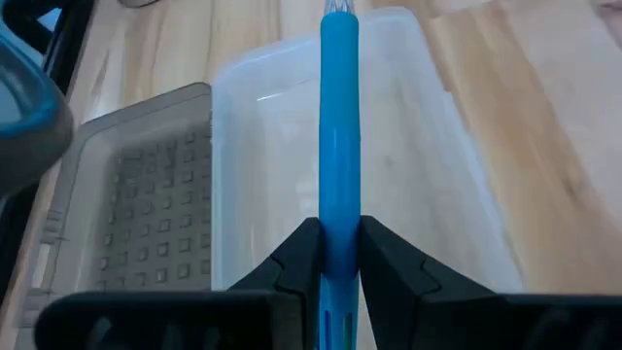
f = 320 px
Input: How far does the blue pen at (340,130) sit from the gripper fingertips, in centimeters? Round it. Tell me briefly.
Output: The gap between the jaw tips and the blue pen at (340,130) is about 4 centimeters.
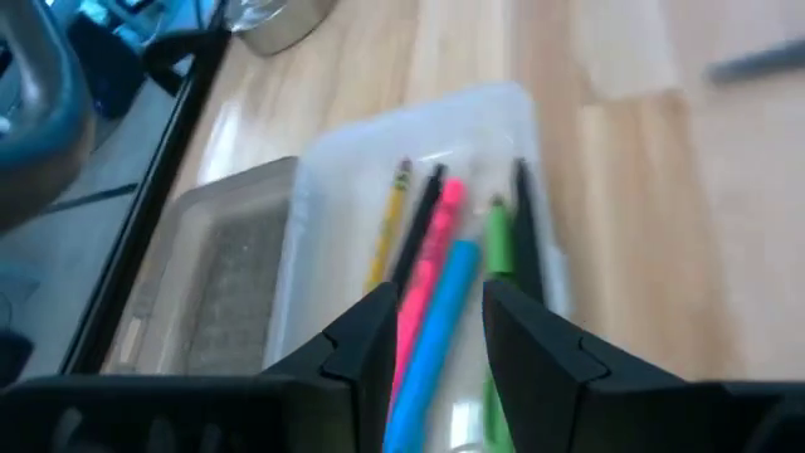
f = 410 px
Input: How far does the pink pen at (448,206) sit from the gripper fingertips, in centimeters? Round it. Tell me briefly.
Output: The gap between the jaw tips and the pink pen at (448,206) is about 11 centimeters.
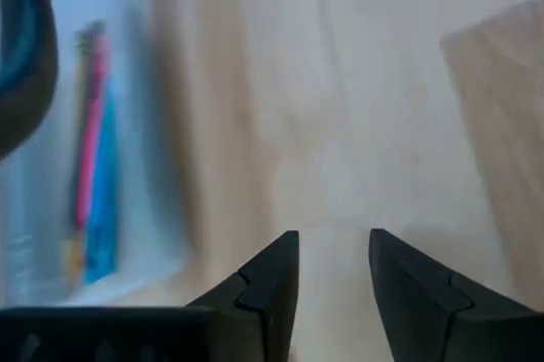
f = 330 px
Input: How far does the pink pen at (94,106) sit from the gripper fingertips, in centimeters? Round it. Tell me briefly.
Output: The gap between the jaw tips and the pink pen at (94,106) is about 20 centimeters.
